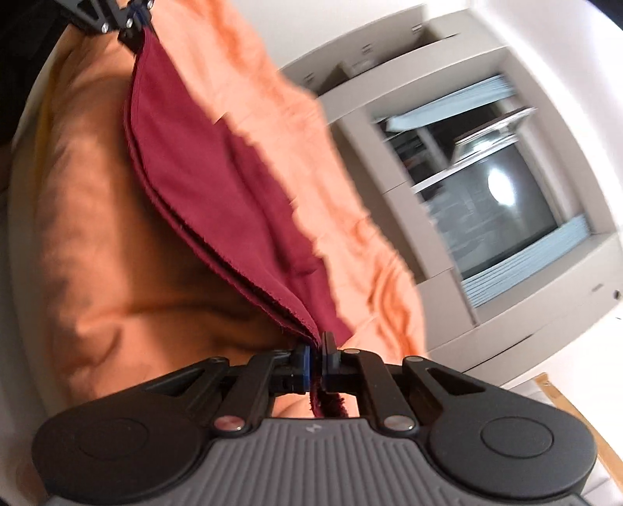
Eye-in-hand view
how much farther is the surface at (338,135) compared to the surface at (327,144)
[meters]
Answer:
0.7
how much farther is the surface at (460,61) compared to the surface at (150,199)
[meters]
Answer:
1.5
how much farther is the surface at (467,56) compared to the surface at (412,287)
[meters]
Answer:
0.6
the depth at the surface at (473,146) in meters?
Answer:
2.0
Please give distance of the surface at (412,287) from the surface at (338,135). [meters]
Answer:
1.5
